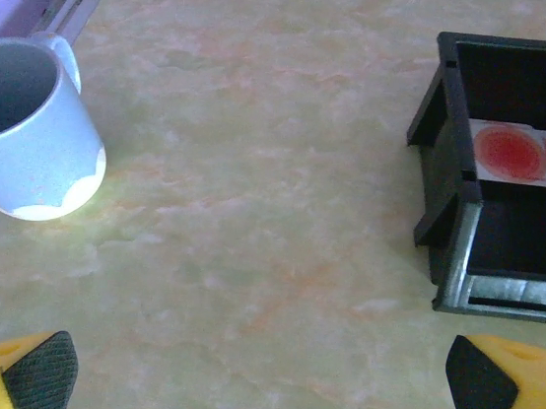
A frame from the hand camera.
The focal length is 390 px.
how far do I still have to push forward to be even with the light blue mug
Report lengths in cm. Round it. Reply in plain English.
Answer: The light blue mug lies ahead of the gripper tips, along the gripper axis, by 13 centimeters.
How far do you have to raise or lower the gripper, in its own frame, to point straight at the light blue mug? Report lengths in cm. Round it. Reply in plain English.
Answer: On the wrist cam picture, the light blue mug is away from where the fingers aim, vertically, by 1 centimeter up.
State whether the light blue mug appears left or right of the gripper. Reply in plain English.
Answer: In this image, the light blue mug sits on the gripper's left.
